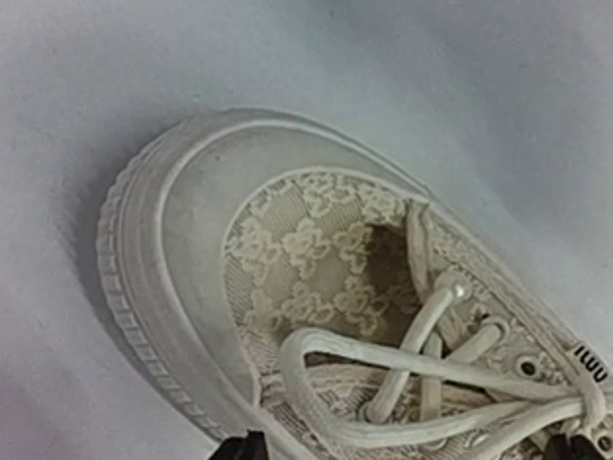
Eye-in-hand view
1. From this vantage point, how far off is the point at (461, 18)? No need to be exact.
27 centimetres
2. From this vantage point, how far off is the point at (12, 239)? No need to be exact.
20 centimetres
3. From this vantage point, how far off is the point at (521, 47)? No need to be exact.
28 centimetres
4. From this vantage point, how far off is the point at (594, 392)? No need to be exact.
17 centimetres
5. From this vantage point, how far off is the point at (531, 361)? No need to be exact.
18 centimetres
